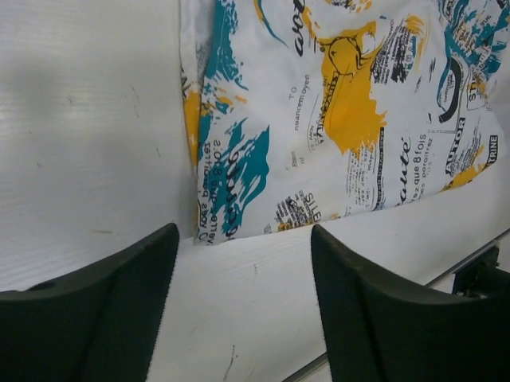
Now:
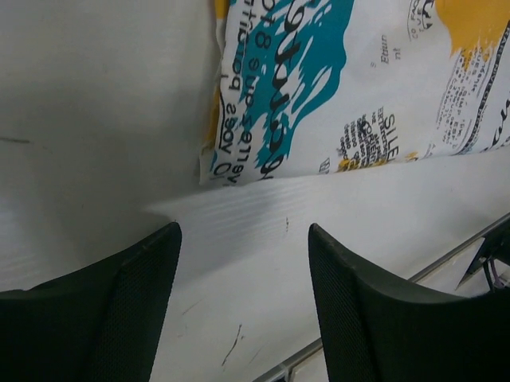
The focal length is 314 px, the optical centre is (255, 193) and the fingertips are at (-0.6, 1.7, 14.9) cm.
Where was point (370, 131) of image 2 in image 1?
[296, 205]
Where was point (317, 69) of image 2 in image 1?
[252, 177]
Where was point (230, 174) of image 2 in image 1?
[208, 238]
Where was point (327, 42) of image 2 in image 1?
[256, 163]
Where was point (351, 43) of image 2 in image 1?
[271, 160]
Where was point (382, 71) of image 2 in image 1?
[293, 171]
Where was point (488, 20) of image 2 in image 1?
[365, 129]
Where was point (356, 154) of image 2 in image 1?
[289, 220]
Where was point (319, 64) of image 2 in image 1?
[253, 174]
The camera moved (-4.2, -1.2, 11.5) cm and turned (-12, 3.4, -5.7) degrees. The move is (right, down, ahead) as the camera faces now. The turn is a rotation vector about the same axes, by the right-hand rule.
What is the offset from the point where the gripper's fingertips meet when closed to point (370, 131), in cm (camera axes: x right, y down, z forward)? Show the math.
Same point in image 1: (296, 205)
Lens distortion: small
Without the rotation = (296, 205) rotated by (12, -3.4, 5.7) degrees = (279, 142)
Disparity in x = 279 − 370 = -91 px
Pixels from centre = 279 − 255 = 24 px
Depth = (focal length × move right − pixels from centre × move ahead) ÷ disparity = (314 × (-4.2) − 24 × 11.5) ÷ (-91) = (-1318.8 − 276) ÷ (-91) = -1594.8 ÷ (-91) = 17.5 cm
Right of the camera = (x − centre x) × depth ÷ focal length = (370 − 255) × 17.5 ÷ 314 = 6.4 cm
Down from the camera = (y − centre y) × depth ÷ focal length = (131 − 193) × 17.5 ÷ 314 = -3.5 cm
Offset = (right, down, depth) − fingertips = (6.4, -3.5, 17.5) − (-0.6, 1.7, 14.9) = (7.0, -5.2, 2.6) cm
Would the fingertips close on that exact spot? no
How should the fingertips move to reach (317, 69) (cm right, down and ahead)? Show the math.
Same point in image 1: (252, 177)
Lens distortion: small
Without the rotation = (252, 177) rotated by (12, -3.4, 5.7) degrees = (238, 108)
Disparity in x = 238 − 317 = -79 px
Pixels from centre = 238 − 255 = -17 px
Depth = (focal length × move right − pixels from centre × move ahead) ÷ disparity = (314 × (-4.2) − (-17) × 11.5) ÷ (-79) = (-1318.8 − (-195.5)) ÷ (-79) = -1123.3 ÷ (-79) = 14.2 cm
Right of the camera = (x − centre x) × depth ÷ focal length = (317 − 255) × 14.2 ÷ 314 = 2.8 cm
Down from the camera = (y − centre y) × depth ÷ focal length = (69 − 193) × 14.2 ÷ 314 = -5.6 cm
Offset = (right, down, depth) − fingertips = (2.8, -5.6, 14.2) − (-0.6, 1.7, 14.9) = (3.4, -7.3, -0.7) cm
Would the fingertips close on that exact spot? no
